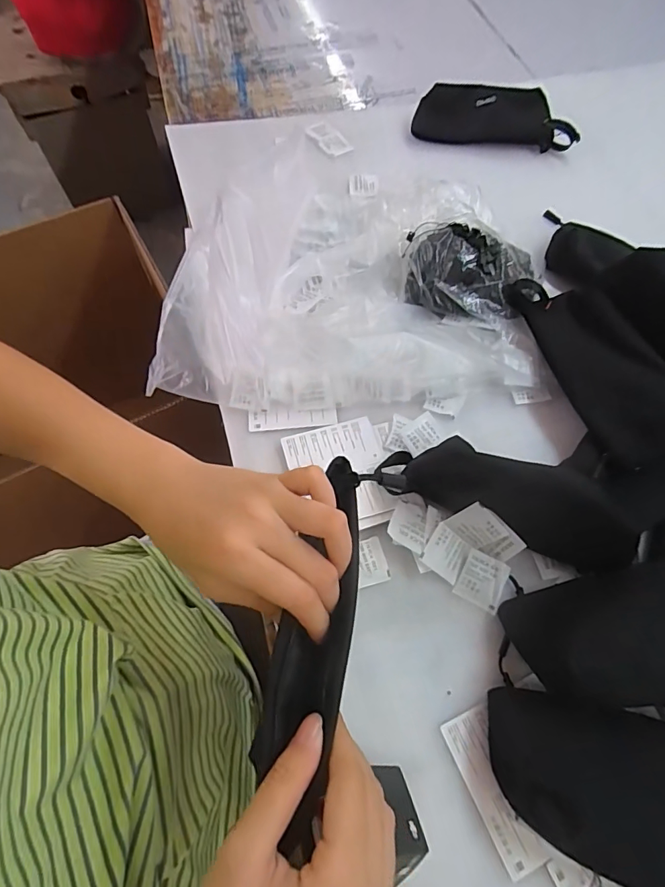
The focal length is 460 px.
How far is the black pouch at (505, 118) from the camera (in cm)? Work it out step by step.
Opposite edges: (411, 120), (580, 135)
True size ≈ 24.1 cm
Size in pixels = sqrt((580 - 411)^2 + (135 - 120)^2) = 170 px
Distance from the camera = focal length * true size / size in pixels = 460 * 24.1 / 170 = 65.2 cm
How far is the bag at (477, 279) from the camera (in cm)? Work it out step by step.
Opposite edges: (406, 272), (534, 272)
True size ≈ 14.0 cm
Size in pixels = 534 - 406 = 128 px
Distance from the camera = focal length * true size / size in pixels = 460 * 14.0 / 128 = 50.3 cm
